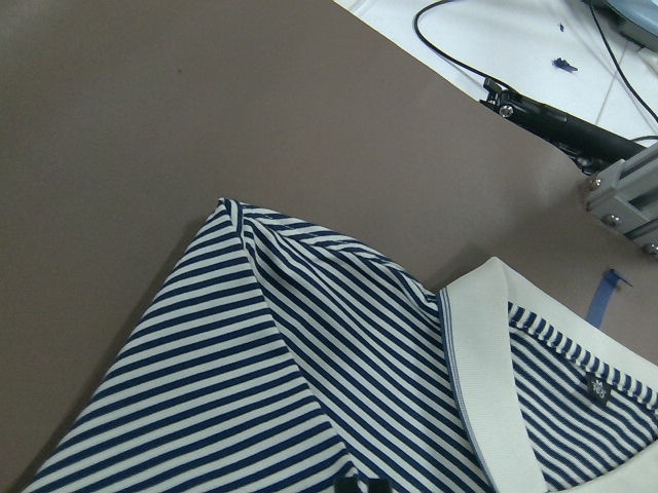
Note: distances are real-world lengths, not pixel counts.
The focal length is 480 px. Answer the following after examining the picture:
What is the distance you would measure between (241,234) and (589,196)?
22.5 centimetres

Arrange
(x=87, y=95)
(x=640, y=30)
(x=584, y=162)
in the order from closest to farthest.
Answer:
(x=87, y=95) → (x=584, y=162) → (x=640, y=30)

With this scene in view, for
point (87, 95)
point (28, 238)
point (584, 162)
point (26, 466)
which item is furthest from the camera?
point (584, 162)

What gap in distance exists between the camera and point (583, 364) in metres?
0.26

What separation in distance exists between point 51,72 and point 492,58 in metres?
0.42

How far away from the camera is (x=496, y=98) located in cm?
41.8

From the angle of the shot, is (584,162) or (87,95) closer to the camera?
(87,95)

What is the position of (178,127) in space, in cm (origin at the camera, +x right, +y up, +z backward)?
(-8.0, 6.4, -25.3)

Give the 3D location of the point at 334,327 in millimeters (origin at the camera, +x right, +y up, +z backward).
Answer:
(3, -38, -232)

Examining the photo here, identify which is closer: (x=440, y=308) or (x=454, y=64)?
(x=440, y=308)

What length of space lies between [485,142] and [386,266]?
0.402 ft

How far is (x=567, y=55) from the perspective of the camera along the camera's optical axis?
534 mm

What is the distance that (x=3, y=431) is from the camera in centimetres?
18.3

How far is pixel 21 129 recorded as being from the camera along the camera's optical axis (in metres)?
0.23

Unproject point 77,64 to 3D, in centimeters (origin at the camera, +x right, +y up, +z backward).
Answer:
(-13.2, 9.7, -25.0)

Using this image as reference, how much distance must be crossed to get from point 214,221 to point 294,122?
8.1cm

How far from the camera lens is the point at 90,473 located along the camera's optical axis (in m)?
0.18

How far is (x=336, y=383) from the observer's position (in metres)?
0.23

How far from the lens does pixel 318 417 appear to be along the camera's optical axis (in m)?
0.21

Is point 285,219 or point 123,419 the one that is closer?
point 123,419

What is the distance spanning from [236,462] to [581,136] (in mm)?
367

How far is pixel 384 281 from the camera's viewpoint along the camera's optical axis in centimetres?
24.7

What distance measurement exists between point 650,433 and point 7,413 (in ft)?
1.02
